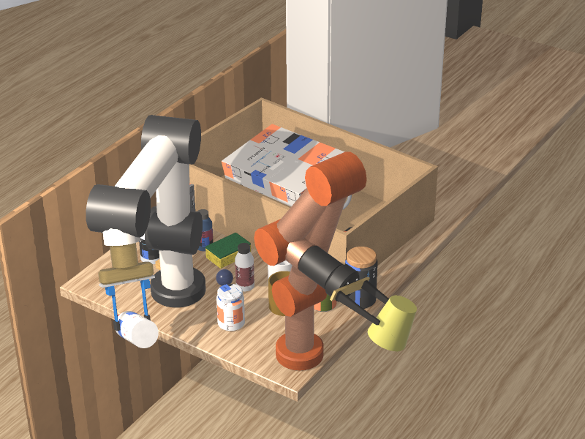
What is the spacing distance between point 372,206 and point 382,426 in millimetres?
873

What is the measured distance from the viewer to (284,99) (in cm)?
413.6

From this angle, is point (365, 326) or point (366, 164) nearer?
point (365, 326)

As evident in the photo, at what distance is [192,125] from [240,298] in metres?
0.42

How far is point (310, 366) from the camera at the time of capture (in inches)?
112.40

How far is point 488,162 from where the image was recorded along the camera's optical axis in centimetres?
359.5

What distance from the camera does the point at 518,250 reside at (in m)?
4.72

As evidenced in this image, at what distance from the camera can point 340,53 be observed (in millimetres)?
3372

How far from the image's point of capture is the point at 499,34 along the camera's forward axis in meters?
4.28

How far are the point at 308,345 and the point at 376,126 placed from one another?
0.95 m

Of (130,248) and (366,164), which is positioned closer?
(130,248)

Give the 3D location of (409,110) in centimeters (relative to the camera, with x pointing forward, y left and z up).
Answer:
(364.5, -34.0, 31.6)

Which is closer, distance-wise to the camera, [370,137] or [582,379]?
[370,137]

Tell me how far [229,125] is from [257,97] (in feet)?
1.70

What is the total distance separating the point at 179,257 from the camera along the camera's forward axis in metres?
3.00

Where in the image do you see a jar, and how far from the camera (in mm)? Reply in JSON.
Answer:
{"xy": [230, 307], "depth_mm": 2929}

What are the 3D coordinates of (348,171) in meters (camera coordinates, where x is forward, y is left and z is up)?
(2.483, -0.111, 0.095)

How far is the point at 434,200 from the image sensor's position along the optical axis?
3.31m
